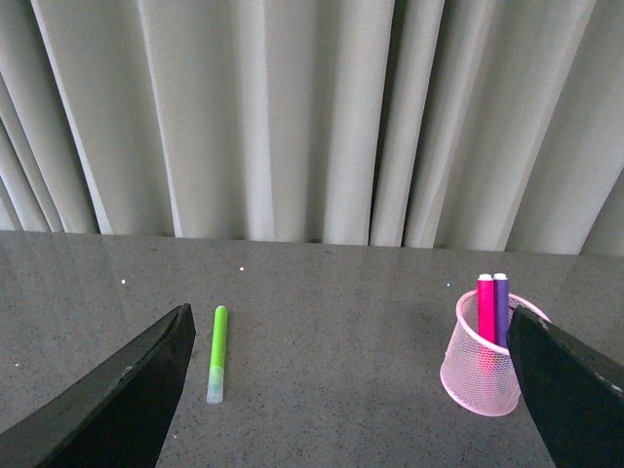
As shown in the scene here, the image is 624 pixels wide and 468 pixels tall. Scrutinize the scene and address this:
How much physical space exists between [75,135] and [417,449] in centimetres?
58.6

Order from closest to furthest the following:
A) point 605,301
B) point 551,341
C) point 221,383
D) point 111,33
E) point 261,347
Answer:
point 551,341 < point 221,383 < point 261,347 < point 111,33 < point 605,301

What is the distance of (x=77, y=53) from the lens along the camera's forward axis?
0.501 m

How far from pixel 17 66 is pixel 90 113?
0.095 m

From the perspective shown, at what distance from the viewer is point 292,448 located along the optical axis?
1.165 ft

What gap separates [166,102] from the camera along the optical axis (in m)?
0.533

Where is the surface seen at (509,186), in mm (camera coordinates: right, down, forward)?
(310, -83, 607)

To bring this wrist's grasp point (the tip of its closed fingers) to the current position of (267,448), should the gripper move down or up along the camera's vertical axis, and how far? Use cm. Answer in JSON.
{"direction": "down", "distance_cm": 17.0}

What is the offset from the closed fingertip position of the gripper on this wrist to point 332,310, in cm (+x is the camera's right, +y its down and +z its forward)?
(1.9, 7.4, 42.0)

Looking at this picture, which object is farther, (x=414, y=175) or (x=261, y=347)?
(x=414, y=175)

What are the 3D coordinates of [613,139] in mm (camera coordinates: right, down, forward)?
(442, -146, 564)

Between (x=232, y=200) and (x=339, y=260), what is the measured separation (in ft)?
0.700

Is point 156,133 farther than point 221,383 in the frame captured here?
Yes

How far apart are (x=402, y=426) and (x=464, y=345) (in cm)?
10.0

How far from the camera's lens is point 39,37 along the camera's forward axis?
506 mm

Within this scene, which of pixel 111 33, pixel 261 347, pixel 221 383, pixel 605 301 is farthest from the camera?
pixel 605 301

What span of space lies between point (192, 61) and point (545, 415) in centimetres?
56.4

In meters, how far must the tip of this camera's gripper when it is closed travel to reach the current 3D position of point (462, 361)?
0.332

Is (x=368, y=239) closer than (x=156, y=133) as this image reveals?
No

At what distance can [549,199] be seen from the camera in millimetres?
654

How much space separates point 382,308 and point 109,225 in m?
0.466

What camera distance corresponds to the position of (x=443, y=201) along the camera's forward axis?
621 mm

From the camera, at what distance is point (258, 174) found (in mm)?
610

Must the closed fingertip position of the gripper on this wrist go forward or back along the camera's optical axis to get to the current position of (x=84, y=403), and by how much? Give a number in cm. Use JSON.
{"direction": "back", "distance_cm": 3.7}

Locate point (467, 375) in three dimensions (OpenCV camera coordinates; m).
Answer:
(0.155, 0.136, 0.385)

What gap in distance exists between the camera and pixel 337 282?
0.579 m

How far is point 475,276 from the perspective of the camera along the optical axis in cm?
61.0
